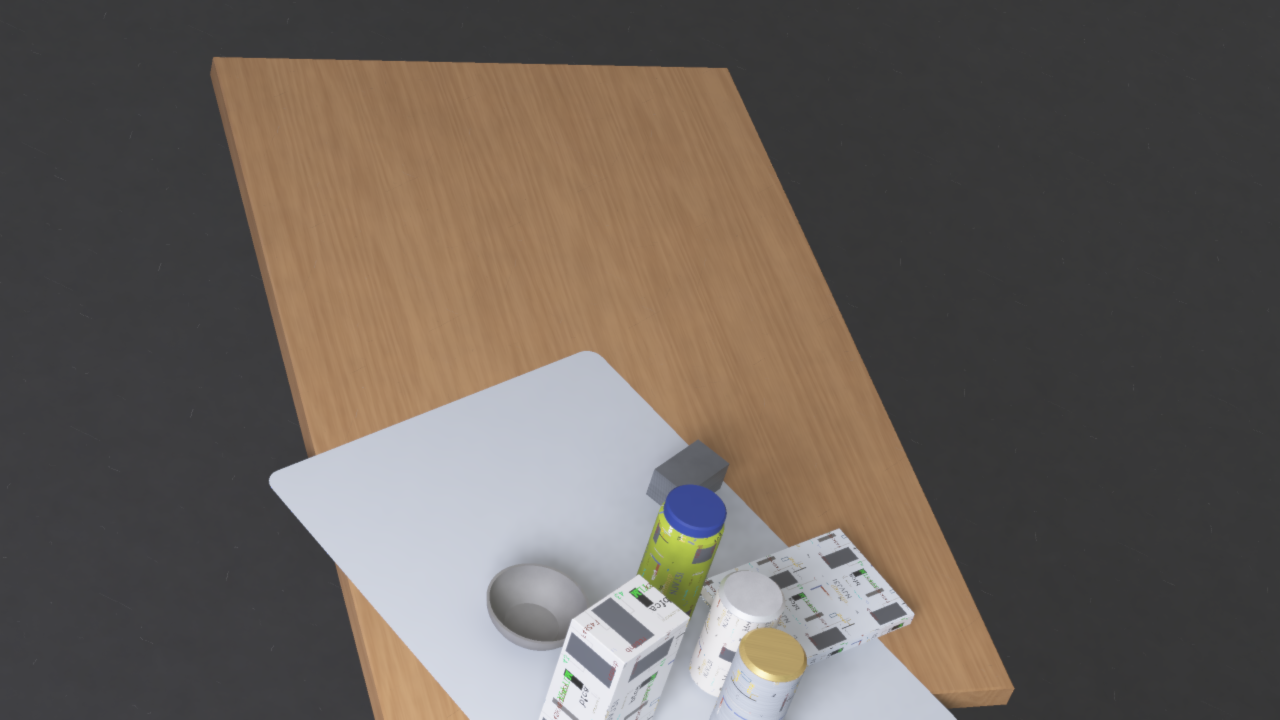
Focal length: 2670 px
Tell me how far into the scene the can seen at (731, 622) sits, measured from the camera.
It's roughly 8.3 feet from the lens.
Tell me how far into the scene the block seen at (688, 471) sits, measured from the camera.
It's roughly 9.1 feet from the lens.
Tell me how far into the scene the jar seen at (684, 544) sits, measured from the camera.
It's roughly 8.4 feet from the lens.
